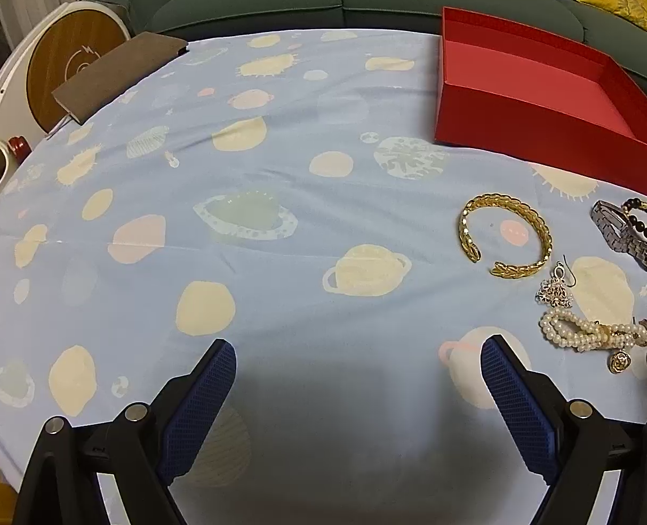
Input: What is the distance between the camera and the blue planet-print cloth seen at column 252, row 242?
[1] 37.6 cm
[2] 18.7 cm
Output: 2
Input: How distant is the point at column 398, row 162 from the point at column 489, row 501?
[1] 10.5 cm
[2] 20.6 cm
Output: 2
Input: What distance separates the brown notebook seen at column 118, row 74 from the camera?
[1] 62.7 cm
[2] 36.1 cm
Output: 2
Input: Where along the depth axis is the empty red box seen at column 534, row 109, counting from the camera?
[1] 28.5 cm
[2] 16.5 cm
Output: 2
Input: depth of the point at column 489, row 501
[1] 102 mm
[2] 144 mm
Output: 1
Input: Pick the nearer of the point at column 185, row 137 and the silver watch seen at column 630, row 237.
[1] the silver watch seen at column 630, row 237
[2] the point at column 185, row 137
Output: 1
